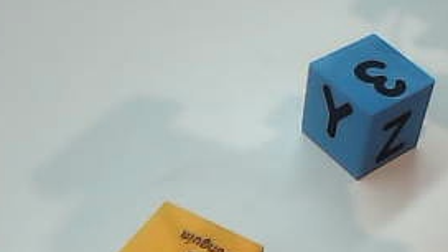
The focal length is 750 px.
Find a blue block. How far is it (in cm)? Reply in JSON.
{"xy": [366, 93], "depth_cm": 39.6}
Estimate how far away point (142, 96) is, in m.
0.445
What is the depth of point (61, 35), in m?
0.470
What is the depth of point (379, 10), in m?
0.535
